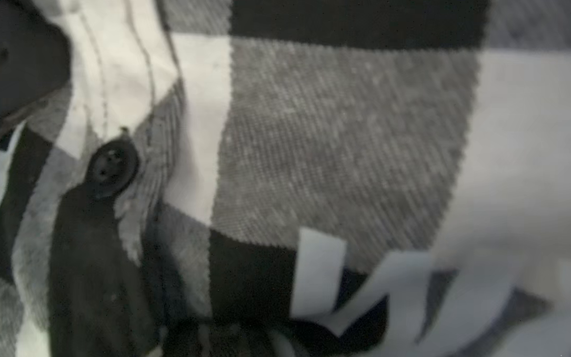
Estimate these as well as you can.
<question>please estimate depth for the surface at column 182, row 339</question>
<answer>0.085 m</answer>
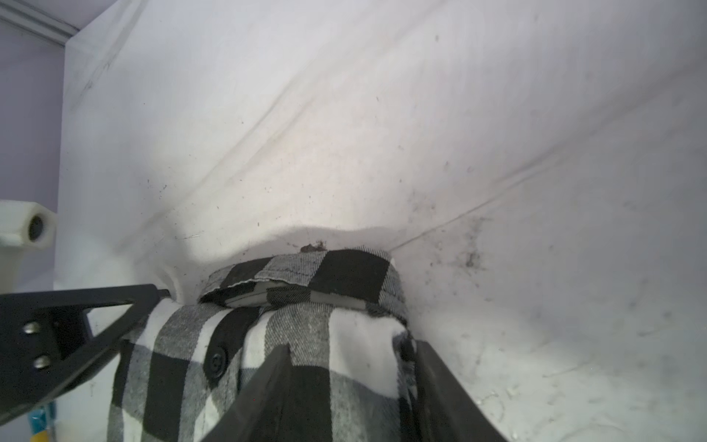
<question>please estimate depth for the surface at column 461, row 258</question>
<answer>0.124 m</answer>
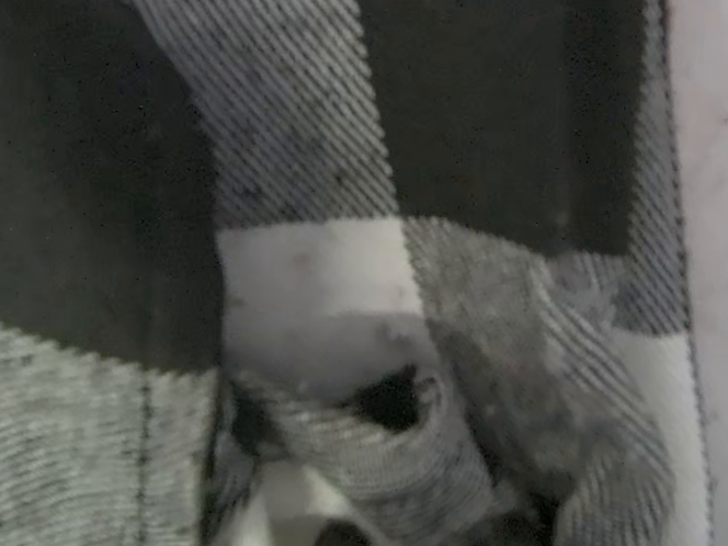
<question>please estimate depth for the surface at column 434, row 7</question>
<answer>0.073 m</answer>
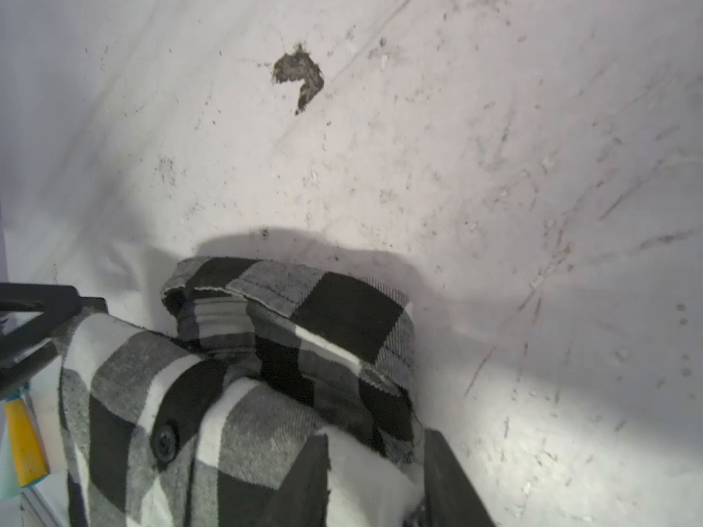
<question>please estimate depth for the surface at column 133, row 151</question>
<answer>0.247 m</answer>
